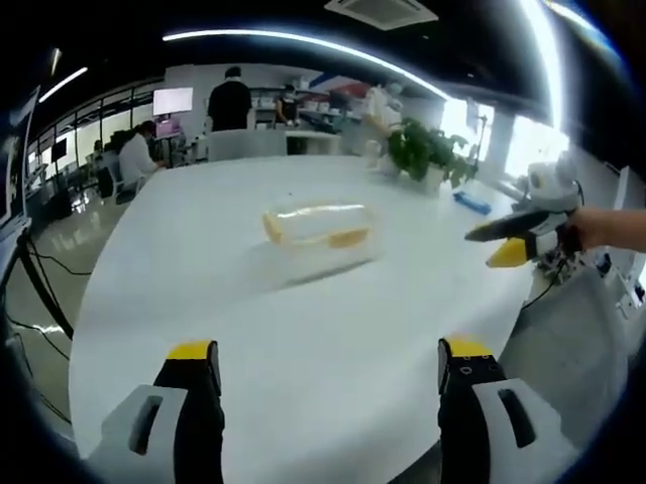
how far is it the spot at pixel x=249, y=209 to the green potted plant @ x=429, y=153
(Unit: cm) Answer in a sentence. The distance of the spot at pixel x=249, y=209 from the green potted plant @ x=429, y=153 is about 64.7 centimetres.
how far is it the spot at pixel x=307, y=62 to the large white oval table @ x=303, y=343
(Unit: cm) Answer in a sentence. The distance of the spot at pixel x=307, y=62 from the large white oval table @ x=303, y=343 is about 532.4 centimetres.
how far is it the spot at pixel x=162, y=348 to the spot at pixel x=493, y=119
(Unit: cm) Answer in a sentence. The distance of the spot at pixel x=162, y=348 from the spot at pixel x=493, y=119 is about 536.7 centimetres.
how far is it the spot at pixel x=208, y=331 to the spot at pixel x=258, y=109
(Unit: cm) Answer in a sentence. The distance of the spot at pixel x=208, y=331 from the spot at pixel x=258, y=109 is about 477.8 centimetres.
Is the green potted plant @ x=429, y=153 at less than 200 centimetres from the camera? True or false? True
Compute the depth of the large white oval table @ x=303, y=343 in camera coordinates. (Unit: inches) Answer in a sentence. From the viewpoint of this photo, the large white oval table @ x=303, y=343 is 8.3 inches away.
